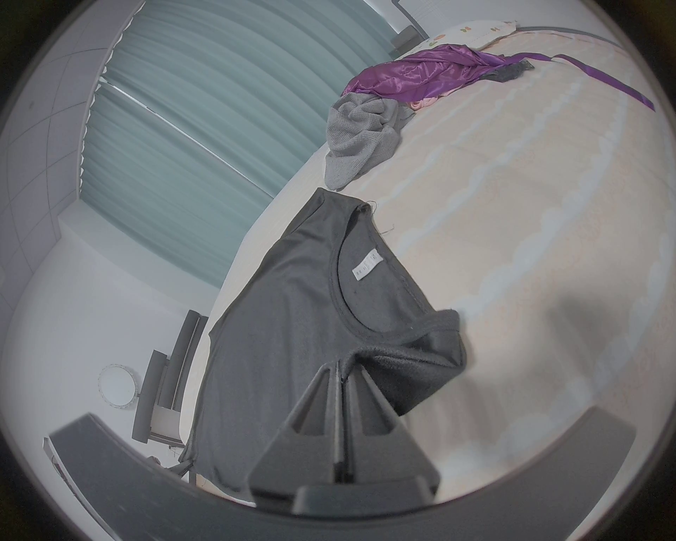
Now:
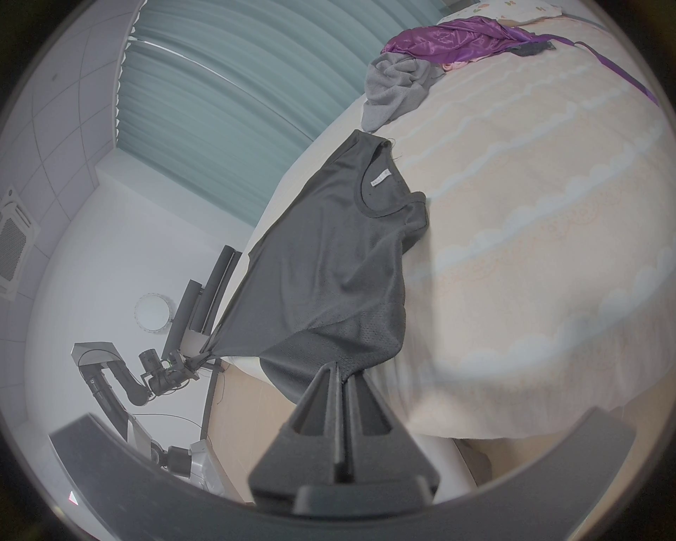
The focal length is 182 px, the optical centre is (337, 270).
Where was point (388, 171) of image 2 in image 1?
[377, 254]
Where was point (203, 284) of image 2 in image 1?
[168, 355]
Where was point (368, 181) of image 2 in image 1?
[347, 266]
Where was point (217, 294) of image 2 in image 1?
[183, 367]
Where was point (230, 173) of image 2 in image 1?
[191, 233]
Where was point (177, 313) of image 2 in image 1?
[143, 387]
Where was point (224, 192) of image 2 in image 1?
[186, 253]
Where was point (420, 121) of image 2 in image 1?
[405, 173]
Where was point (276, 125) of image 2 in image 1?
[236, 182]
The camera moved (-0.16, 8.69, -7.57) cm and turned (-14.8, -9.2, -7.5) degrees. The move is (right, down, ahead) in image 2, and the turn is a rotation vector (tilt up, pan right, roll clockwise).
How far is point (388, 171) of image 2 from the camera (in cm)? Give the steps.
In image 1: (377, 254)
Lens distortion: too large to triangulate
Depth by eye ≈ 23.0 cm
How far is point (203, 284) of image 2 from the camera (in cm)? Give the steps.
In image 1: (168, 355)
Lens distortion: too large to triangulate
Depth by eye ≈ 207.5 cm
